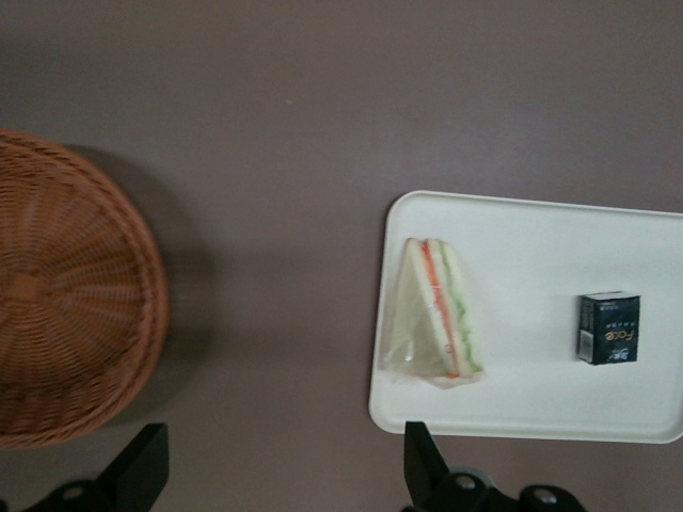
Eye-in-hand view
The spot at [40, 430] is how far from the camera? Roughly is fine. The spot at [40, 430] is at a depth of 396 millimetres.
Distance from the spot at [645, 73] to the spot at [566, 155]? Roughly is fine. The direct distance between the spot at [566, 155] and the spot at [645, 73] works out to 114 millimetres.
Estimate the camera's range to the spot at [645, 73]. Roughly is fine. The spot at [645, 73] lies at roughly 427 millimetres from the camera.
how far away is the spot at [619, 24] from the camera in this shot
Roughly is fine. The camera is separated from the spot at [619, 24] by 419 millimetres.
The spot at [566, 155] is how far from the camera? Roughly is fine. Seen from the camera, the spot at [566, 155] lies at a depth of 435 millimetres.
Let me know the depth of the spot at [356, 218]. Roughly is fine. The range from the camera to the spot at [356, 218] is 433 millimetres.
